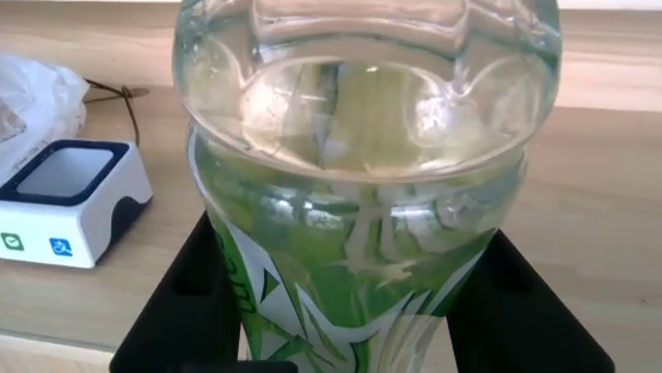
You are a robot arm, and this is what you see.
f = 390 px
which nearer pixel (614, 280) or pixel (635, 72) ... pixel (614, 280)
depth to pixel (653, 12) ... 54.7 cm
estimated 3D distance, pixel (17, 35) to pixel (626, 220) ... 98.5 cm
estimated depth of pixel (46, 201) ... 31.8 cm
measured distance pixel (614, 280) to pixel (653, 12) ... 41.5 cm
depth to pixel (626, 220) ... 41.0 cm
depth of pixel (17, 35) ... 69.9 cm
